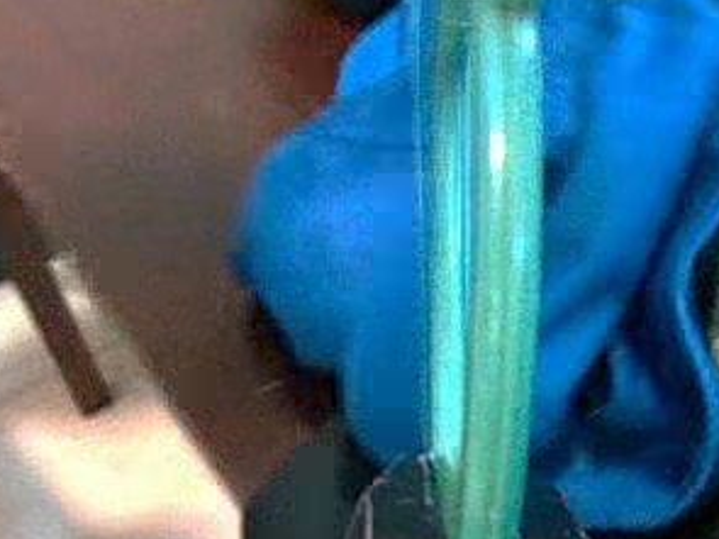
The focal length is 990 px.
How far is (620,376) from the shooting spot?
9.13 inches

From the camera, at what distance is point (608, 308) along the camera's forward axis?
22.7 cm

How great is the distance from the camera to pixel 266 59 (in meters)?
0.42

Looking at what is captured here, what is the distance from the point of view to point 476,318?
73 mm

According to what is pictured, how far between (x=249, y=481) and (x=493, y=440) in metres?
0.23

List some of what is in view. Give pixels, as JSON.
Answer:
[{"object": "teal hanger", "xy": [476, 323]}]

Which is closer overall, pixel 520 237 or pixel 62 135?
pixel 520 237

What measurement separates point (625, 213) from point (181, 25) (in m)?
0.28

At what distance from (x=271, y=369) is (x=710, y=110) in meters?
0.15

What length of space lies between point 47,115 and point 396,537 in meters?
0.37

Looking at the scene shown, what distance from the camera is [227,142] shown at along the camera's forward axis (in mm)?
390

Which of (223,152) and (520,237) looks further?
(223,152)

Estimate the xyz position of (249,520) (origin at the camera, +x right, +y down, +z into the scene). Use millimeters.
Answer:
(-28, 65, 251)

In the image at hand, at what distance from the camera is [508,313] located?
0.07m

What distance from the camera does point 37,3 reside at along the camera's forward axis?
0.47 meters

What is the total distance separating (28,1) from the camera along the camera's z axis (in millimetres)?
472

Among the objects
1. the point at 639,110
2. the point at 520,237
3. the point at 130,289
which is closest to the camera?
the point at 520,237

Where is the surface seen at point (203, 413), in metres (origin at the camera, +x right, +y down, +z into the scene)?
(-0.049, 0.045, 0.306)
